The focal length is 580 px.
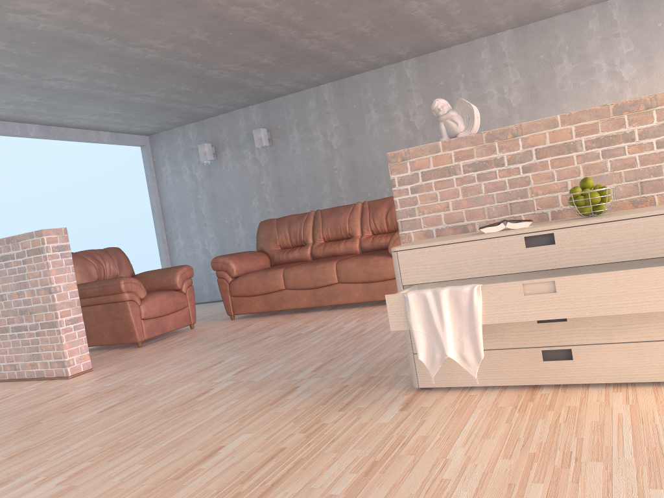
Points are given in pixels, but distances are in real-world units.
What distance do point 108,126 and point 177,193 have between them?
51.4 inches

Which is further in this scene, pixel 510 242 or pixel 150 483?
pixel 510 242

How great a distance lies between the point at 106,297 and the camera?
4.91m

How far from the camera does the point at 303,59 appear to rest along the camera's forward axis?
5.82 meters

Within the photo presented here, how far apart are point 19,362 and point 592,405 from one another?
12.9 ft

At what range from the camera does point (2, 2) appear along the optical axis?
3.61 meters

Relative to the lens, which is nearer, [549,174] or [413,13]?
[549,174]

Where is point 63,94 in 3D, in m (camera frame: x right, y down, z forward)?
(-2.64, -1.52, 5.67)

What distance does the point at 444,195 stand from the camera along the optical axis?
273 cm

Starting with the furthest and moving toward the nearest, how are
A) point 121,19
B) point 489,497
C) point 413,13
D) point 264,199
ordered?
point 264,199 → point 413,13 → point 121,19 → point 489,497

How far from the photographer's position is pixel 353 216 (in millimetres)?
5839

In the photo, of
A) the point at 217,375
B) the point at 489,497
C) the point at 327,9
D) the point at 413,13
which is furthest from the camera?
the point at 413,13

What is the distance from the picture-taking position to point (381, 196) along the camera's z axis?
675 cm

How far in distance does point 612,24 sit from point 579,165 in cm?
393

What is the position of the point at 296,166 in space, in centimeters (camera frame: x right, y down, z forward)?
(-44, -103, 720)

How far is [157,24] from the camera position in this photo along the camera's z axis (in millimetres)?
4346

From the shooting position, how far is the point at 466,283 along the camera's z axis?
2406 millimetres

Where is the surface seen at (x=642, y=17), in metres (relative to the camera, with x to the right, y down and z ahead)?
(2.93, -2.19, 5.43)

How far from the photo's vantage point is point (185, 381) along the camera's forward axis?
10.9 ft

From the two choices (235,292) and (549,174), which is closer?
(549,174)

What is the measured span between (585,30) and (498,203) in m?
3.99

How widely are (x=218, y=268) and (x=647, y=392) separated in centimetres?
436

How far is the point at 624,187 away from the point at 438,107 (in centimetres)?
91
